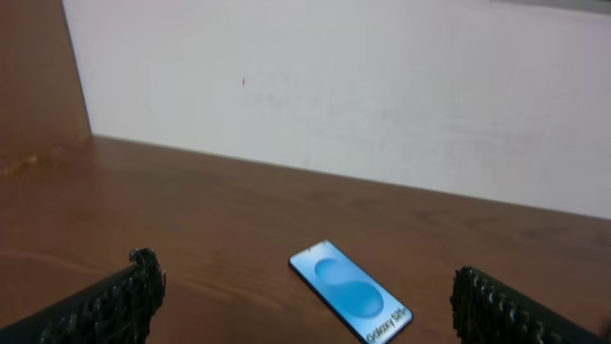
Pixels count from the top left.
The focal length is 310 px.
Query: What vertical correction in the tool frame aligns the tool tip with the phone? Round it.
Result: Down: 23 cm
Query: Find the left/right offset of the phone relative to the tips of the gripper. Round it.
Result: Right: 7 cm
Query: In this picture, how far from the camera is the phone? Round it.
Result: 36 cm
